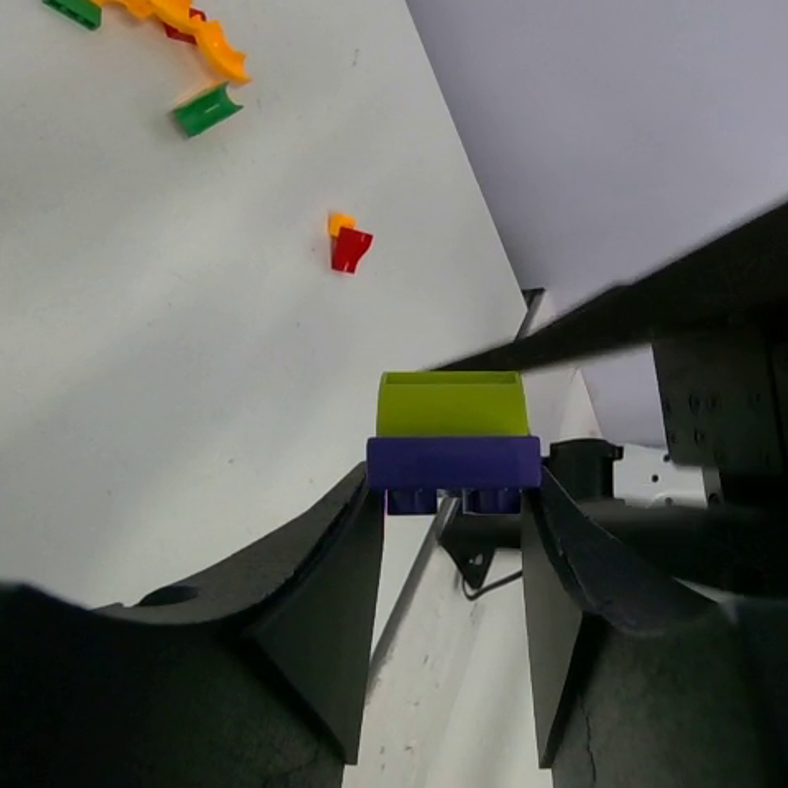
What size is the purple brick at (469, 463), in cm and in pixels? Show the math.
Actual size ~ 3.3 cm
Opposite edges: (368, 463), (540, 463)
Size in pixels = 540 - 368 = 172 px
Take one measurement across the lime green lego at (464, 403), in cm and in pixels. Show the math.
Actual size ~ 3.1 cm
Opposite edges: (378, 403), (526, 403)
Size in pixels = 526 - 378 = 148 px
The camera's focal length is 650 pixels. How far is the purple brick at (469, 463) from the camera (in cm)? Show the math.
Distance from the camera = focal length * actual size / size in pixels = 650 * 3.3 / 172 = 12.5 cm
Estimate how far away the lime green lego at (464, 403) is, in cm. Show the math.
Distance from the camera = focal length * actual size / size in pixels = 650 * 3.1 / 148 = 13.6 cm
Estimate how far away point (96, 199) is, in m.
0.314
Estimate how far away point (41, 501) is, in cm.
28.3
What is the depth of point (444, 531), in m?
0.570
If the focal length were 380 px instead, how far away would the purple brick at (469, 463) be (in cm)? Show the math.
Distance from the camera = focal length * actual size / size in pixels = 380 * 3.3 / 172 = 7.3 cm
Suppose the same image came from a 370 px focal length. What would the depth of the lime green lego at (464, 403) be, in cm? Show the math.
Distance from the camera = focal length * actual size / size in pixels = 370 * 3.1 / 148 = 7.8 cm
